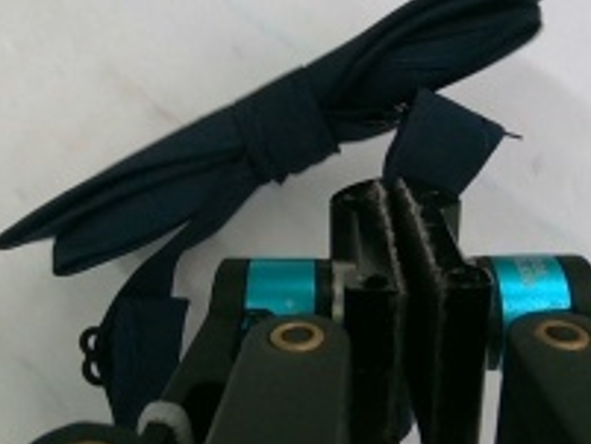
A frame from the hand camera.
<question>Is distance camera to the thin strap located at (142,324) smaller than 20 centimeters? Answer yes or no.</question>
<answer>Yes.</answer>
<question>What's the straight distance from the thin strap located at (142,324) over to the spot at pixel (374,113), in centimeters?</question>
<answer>Approx. 5.6 centimeters.</answer>
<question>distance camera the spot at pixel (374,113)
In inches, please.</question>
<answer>Approx. 4.4 inches.</answer>
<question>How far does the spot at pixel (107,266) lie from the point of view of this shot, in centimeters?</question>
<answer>Approx. 16.1 centimeters.</answer>
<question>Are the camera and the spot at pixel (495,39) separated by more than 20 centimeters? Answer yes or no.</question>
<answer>No.</answer>
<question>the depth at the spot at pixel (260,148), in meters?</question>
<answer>Approx. 0.108 meters.</answer>
